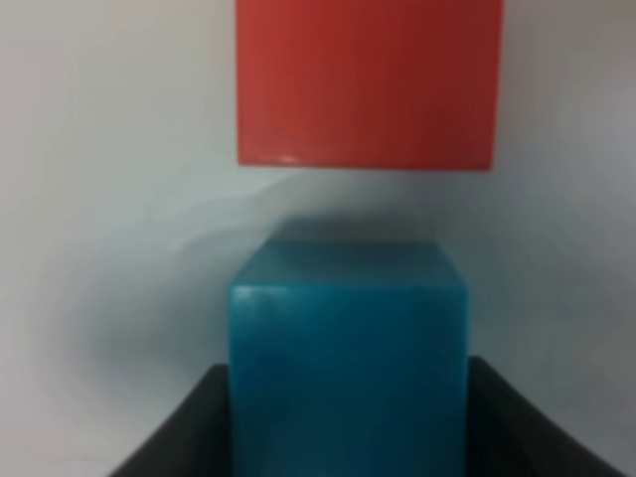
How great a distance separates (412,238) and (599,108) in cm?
4.8

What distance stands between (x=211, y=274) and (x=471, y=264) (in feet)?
0.195

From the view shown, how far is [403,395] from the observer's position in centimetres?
10.2

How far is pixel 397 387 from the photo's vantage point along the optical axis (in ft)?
0.334

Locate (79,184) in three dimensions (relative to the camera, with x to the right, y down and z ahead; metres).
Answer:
(-0.055, -0.013, 0.139)

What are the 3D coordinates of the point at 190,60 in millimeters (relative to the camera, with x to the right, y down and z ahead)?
(-29, -39, 134)

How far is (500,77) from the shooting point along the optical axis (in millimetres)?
131

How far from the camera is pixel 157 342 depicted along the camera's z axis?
0.143m

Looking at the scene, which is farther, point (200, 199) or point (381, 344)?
point (200, 199)

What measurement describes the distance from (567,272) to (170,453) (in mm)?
92

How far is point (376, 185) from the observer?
13.5cm

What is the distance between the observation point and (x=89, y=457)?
0.089 metres

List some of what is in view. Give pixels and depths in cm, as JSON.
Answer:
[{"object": "red cube", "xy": [369, 79], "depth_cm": 9.8}, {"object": "cyan-blue cube", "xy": [348, 348], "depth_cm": 10.1}]

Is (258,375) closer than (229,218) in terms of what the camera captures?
Yes

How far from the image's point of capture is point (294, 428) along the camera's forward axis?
10.4 centimetres

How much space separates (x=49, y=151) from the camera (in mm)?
138
